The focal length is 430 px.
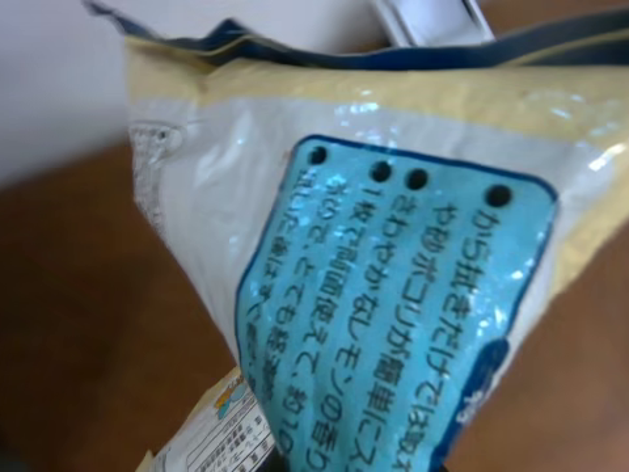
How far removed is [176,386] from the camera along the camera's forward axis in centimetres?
40.9

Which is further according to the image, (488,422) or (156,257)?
(156,257)

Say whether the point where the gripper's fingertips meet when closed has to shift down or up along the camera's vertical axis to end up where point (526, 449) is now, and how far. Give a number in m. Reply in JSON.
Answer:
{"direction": "down", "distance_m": 0.138}

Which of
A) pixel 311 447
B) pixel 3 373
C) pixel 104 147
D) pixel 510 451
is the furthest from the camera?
pixel 104 147

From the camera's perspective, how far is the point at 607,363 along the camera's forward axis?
0.33m

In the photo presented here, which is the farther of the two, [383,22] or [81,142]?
[81,142]

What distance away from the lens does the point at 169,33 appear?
1.440 feet

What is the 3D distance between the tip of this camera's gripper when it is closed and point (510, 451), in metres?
0.31

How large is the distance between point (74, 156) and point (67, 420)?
0.29m

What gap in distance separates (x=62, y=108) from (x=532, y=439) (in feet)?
1.83

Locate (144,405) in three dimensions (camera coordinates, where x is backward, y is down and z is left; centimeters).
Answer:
(-40.9, 15.8, 15.6)

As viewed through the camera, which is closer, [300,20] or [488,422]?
[488,422]

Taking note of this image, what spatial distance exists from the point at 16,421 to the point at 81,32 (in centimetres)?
37.3

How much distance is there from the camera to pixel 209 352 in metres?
0.41

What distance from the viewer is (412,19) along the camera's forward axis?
401mm

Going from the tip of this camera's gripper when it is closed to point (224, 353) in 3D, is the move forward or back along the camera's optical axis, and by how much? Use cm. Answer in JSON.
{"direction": "forward", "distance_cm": 31.5}

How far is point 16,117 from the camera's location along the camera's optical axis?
1.552 ft

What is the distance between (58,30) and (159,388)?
1.116 ft

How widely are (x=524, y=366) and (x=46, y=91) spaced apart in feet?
1.74

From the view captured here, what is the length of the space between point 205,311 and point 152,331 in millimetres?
55

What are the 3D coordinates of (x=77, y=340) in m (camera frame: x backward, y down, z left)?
(-0.448, 0.105, 0.235)

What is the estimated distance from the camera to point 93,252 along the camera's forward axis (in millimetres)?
480

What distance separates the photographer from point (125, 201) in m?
0.49

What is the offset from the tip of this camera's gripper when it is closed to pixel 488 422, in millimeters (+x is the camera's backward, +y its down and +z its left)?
(-244, 121, -135)

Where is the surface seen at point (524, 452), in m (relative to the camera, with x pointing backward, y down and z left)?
(-0.325, 0.175, -0.169)

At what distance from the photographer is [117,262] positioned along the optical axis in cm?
46.9

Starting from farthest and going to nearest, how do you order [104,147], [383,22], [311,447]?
[104,147] → [383,22] → [311,447]
